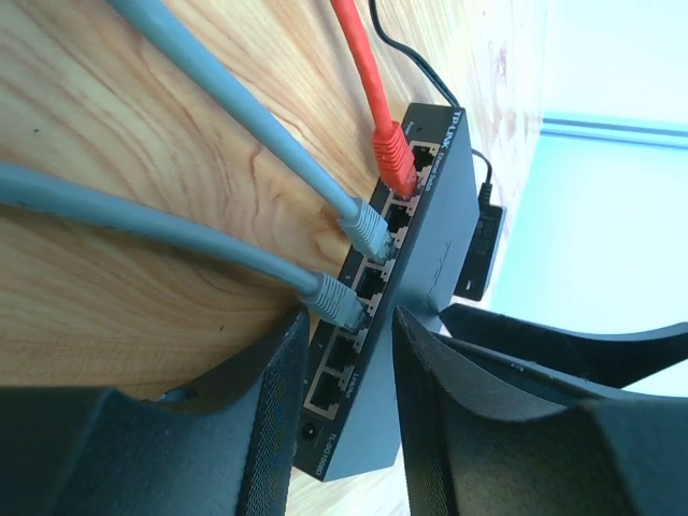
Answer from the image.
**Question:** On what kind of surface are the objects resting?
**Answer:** A light wood-grain surface

**Question:** I want the depth gap: how far behind the small black adapter located at [484, 242] is the spot at pixel [656, 292]? (in inches)
**Answer:** About 11 inches.

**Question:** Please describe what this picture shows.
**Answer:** The picture shows a close view of a dark TP-LINK network switch on a wood-grain surface, with a red cable and two blue-grey cables connected to it, black gripper fingers in the foreground and a small black device beyond it.

**Question:** From this vantage point, how far off is the spot at pixel [643, 268]? (in inches)
**Answer:** About 24 inches.

**Question:** How far does the spot at pixel [156, 45] lie from the point of view of this shot? (in inches)
**Answer:** About 3 inches.

**Question:** What is the true 3D distance from the small black adapter located at [484, 242] to the spot at pixel [643, 268]? (in inches)
**Answer:** About 18 inches.

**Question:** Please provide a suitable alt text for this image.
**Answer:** A dark TP-LINK network switch with one red and two blue-grey cables plugged in sits between black gripper fingers.

